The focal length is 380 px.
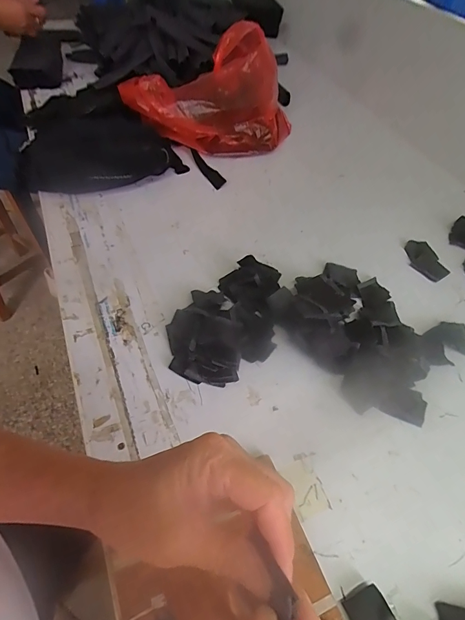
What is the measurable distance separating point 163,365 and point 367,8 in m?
1.034

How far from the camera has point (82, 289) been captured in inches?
22.20

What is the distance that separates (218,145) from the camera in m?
0.846

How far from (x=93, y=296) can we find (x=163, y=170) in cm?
33.5

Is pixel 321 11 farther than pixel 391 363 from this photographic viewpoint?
Yes

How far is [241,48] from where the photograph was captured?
0.701m

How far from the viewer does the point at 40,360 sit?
4.456 feet

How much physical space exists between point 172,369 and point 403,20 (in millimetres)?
945

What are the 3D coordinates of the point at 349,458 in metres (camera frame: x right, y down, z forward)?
(0.135, 0.172, 0.438)

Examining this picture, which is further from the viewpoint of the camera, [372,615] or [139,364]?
[139,364]

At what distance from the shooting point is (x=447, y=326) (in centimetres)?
57.4

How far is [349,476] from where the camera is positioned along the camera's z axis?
42.5cm

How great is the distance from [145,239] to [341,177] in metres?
0.470

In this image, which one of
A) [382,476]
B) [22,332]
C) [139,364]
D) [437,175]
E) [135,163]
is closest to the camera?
[382,476]

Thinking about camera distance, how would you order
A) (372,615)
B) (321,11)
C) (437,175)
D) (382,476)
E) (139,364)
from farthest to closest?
(321,11) > (437,175) > (139,364) > (382,476) > (372,615)

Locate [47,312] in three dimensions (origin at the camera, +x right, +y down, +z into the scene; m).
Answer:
(-0.754, 0.009, 1.538)

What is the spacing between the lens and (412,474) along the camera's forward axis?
0.432 m

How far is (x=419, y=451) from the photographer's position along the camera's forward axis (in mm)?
449

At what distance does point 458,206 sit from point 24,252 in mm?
1678

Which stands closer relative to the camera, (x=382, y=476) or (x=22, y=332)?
(x=382, y=476)

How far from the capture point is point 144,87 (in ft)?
2.348

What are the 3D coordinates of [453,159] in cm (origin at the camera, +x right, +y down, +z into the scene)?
(47.6, -32.6, 81.5)

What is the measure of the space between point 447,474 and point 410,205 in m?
0.607
